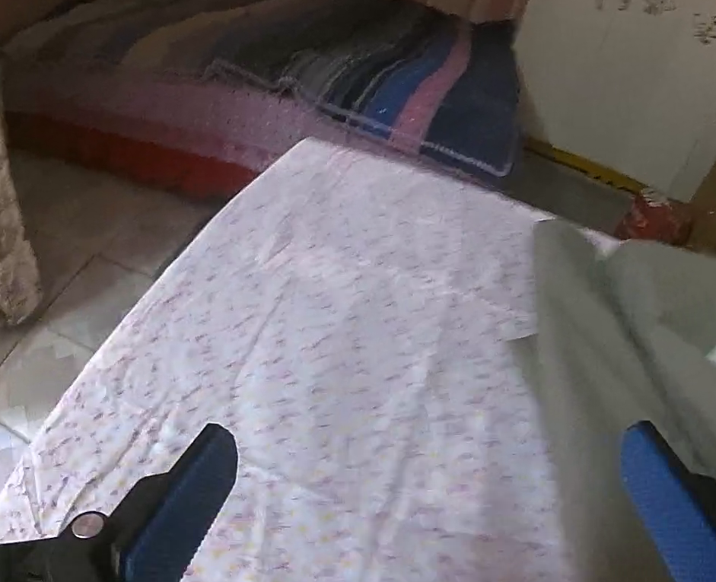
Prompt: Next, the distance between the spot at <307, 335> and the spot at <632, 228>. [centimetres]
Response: approx. 203.9 cm

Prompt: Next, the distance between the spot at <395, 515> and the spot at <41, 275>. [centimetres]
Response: approx. 140.0 cm

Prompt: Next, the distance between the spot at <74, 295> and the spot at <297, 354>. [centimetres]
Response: approx. 117.1 cm

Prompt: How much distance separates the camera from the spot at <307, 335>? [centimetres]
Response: approx. 31.1 cm

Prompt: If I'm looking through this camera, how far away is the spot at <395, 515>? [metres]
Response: approx. 0.229 m

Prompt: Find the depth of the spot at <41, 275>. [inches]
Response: approx. 47.2 in

